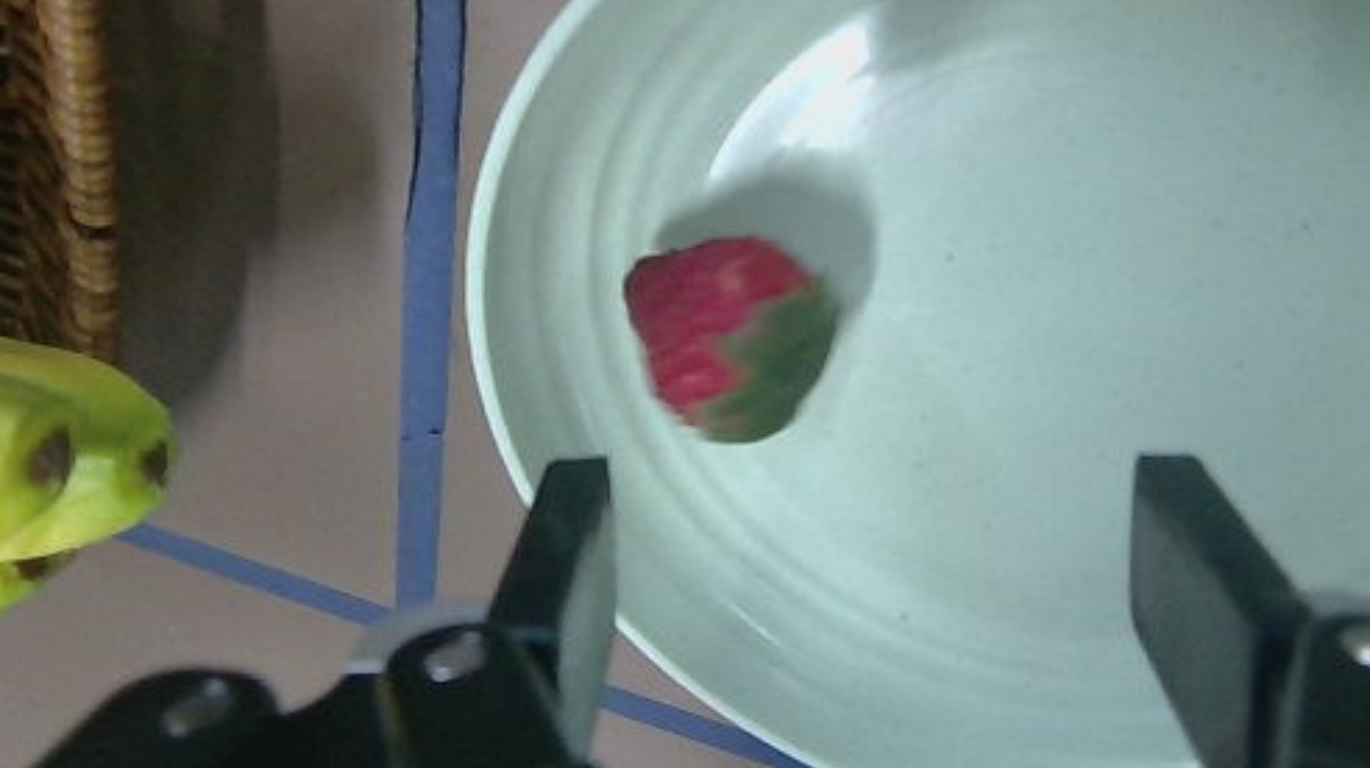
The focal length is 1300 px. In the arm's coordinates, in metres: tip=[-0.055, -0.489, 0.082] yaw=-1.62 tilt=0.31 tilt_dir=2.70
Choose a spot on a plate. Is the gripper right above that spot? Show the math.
Plate: pixel (1193, 112)
Going straight down, the gripper lands at: (903, 225)
Error right in the image ≈ 0.044 m
Error up in the image ≈ 0.025 m
Image right, in the arm's axes = (cos(yaw), sin(yaw)) = (cos(-1.62), sin(-1.62)) = (-0.049, -0.999)
Image up, in the arm's axes = (-sin(yaw), cos(yaw)) = (0.999, -0.049)
Move = error right · image right + error up · image up = 0.044 · (-0.049, -0.999) + 0.025 · (0.999, -0.049) = (0.023, -0.045) m
New position = tip + move = (-0.055, -0.489) + (0.023, -0.045) = (-0.032, -0.534) m
Distance to move = √(0.023² + (-0.045)²) = 0.051 m
Lined up (within 0.02 m)? 0.051 ≥ 0.02, so no
